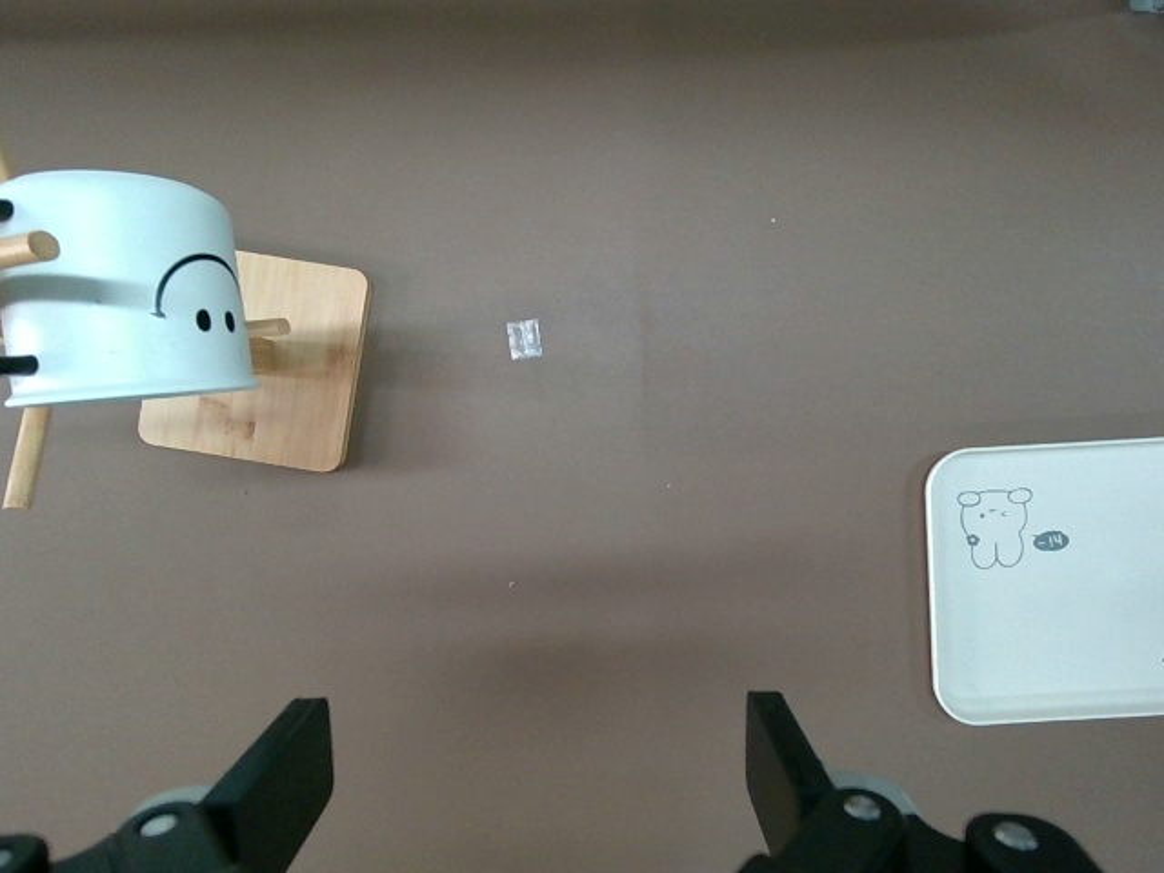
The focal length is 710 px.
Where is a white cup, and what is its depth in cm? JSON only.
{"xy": [135, 313], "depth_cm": 27.3}
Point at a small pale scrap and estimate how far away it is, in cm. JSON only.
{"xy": [522, 331], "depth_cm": 55.6}
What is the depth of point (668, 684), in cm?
56.2
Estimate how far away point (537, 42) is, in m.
0.549
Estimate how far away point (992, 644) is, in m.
0.558
